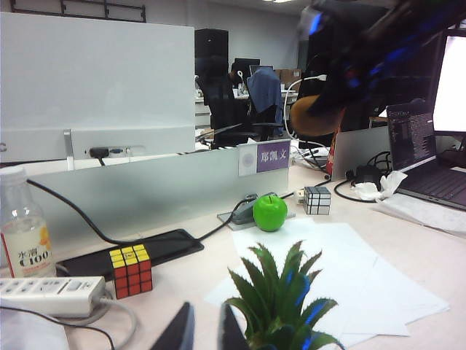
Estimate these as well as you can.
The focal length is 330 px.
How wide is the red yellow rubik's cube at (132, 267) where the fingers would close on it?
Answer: About 5.6 cm.
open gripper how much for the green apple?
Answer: About 7.7 cm.
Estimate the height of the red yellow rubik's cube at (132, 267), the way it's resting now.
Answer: About 5.9 cm.
